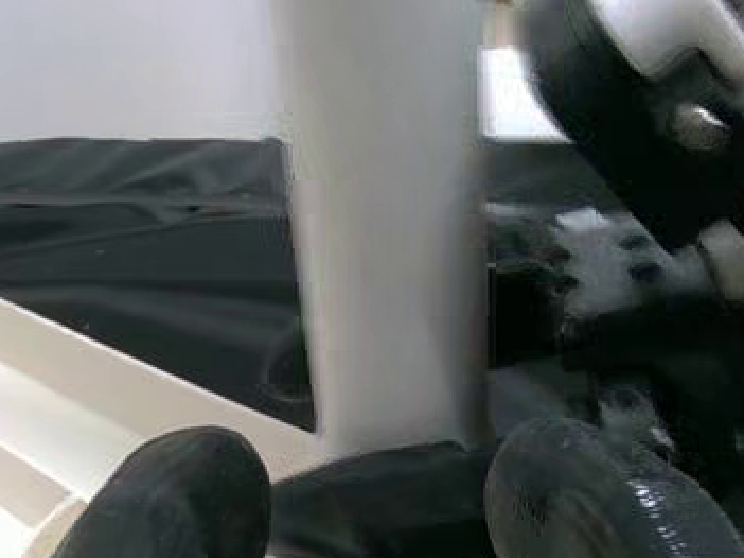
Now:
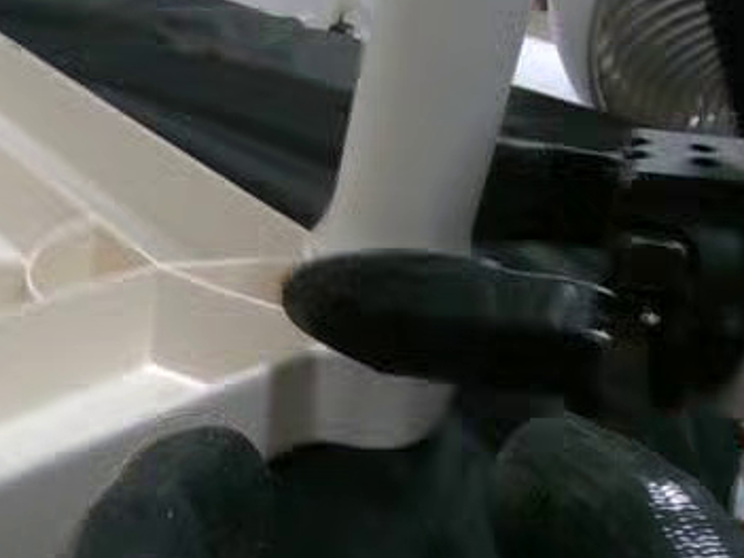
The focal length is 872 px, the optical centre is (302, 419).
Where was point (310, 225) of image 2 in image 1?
[312, 430]
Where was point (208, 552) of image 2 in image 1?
on the gripper
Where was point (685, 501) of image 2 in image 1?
on the gripper
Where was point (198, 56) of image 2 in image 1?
[177, 224]
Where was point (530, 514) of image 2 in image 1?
on the gripper
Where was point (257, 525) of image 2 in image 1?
on the gripper
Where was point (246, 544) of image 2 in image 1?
on the gripper
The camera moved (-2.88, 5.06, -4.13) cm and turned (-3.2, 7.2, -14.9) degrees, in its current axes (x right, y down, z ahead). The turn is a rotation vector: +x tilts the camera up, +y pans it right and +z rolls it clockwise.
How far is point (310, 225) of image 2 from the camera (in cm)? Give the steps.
Match in image 1: (312, 430)
Lens distortion: small
Corrected for the turn = (312, 430) rotated by (3.2, -7.2, 14.9) degrees = (206, 370)
Disparity in y = 370 - 225 = 145 px
Pixels from centre = 370 - 419 = -49 px
Depth = (focal length * move down - pixels from centre * move ahead) / disparity = (872 * 5.06 - (-49) * (-4.13)) / 145 = (4412.32 - 202.37) / 145 = 4209.95 / 145 = 29.0 cm
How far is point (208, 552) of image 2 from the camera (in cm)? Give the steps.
Match in image 1: it moves with the camera, so can't triangulate
Estimated depth: about 7.7 cm
